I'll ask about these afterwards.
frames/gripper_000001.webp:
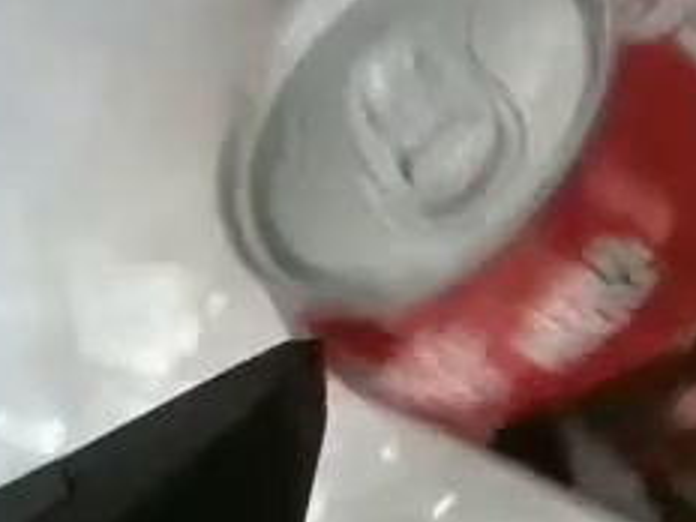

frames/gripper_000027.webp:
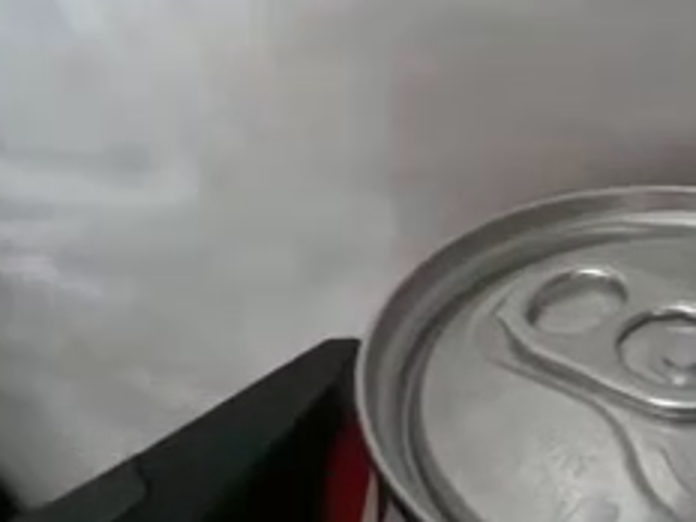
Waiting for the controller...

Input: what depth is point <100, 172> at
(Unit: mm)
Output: 130 millimetres
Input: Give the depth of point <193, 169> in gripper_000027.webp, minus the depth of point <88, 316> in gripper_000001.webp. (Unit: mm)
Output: -47 millimetres
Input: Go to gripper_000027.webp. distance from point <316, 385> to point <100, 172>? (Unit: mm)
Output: 49 millimetres
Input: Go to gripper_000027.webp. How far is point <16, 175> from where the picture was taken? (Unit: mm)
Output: 134 millimetres
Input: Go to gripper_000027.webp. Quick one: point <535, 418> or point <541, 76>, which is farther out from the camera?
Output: point <541, 76>
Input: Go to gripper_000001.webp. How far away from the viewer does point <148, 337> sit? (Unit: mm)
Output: 180 millimetres
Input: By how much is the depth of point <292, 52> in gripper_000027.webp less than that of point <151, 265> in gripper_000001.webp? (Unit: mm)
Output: 57 millimetres
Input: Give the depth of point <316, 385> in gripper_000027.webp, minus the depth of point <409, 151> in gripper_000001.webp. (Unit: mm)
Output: -56 millimetres
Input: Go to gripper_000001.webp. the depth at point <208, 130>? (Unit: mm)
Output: 154 millimetres
